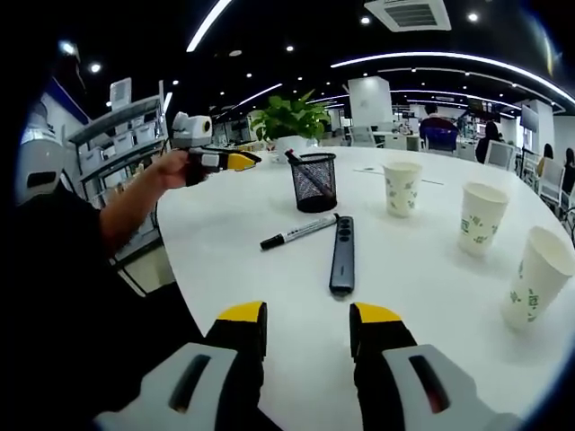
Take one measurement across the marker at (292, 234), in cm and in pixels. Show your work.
Real span ≈ 13.3 cm
Endpoints: (260, 247), (339, 216)
Span in the image = √((339 − 260)² + (247 − 216)²) = 85 px
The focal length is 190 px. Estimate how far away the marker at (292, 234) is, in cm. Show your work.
Depth = focal length × real span ÷ span in the image = 190 × 13.3 ÷ 85 = 29.7 cm
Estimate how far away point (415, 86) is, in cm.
424.3
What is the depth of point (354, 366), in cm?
10.7
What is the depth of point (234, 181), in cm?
69.6
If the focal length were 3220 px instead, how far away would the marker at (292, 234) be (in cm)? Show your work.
Depth = focal length × real span ÷ span in the image = 3220 × 13.3 ÷ 85 = 503.8 cm
